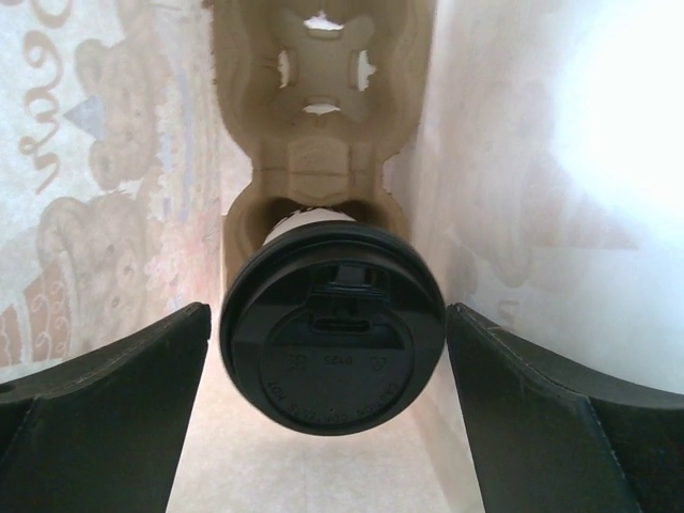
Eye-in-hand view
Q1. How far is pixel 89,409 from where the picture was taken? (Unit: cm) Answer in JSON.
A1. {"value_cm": 8.0}

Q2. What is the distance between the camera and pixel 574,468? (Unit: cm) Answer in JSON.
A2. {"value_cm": 6.8}

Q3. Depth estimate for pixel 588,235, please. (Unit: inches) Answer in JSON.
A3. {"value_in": 4.0}

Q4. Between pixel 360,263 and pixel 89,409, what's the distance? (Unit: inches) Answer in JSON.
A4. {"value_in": 3.0}

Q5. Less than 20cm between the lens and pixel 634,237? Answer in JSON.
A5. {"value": true}

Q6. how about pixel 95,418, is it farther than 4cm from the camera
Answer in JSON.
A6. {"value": true}

